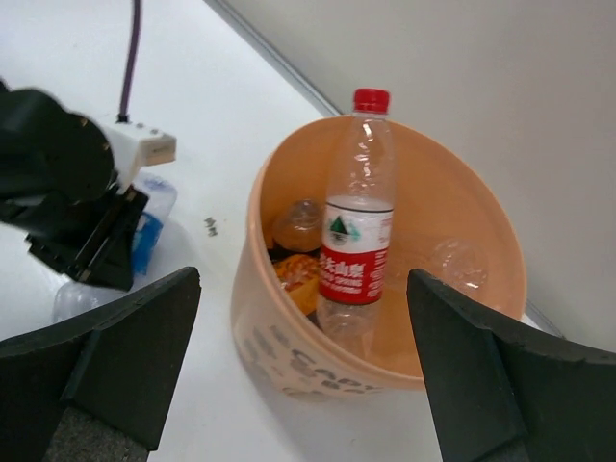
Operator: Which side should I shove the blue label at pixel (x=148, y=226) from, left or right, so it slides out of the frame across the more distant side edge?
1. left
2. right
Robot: 1.
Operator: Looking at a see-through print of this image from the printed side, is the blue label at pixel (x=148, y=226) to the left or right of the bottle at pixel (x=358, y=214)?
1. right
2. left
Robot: 2.
